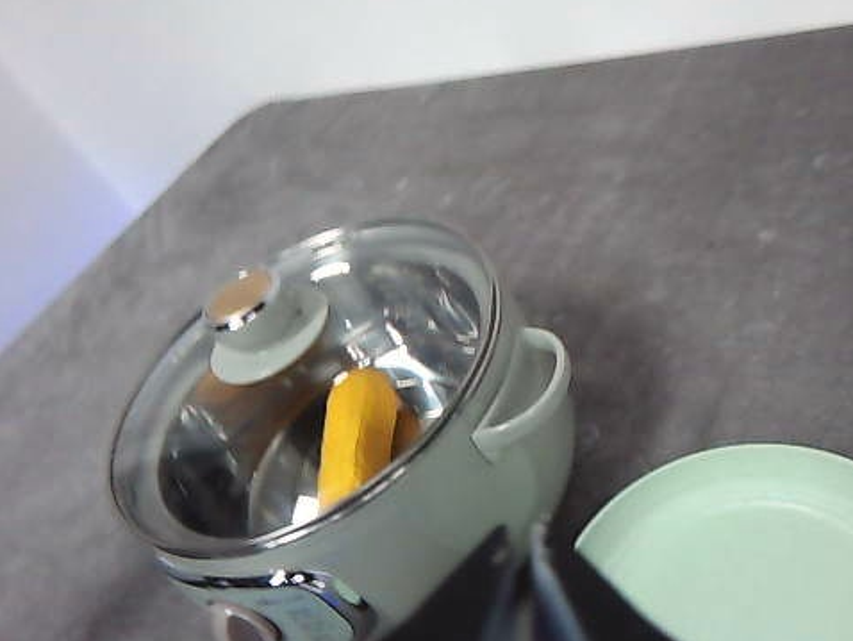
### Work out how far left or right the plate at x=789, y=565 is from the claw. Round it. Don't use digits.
Right: five inches.

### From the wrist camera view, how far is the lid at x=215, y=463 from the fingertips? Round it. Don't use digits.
Sixteen inches.

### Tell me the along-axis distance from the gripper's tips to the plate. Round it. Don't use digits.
Nine inches.

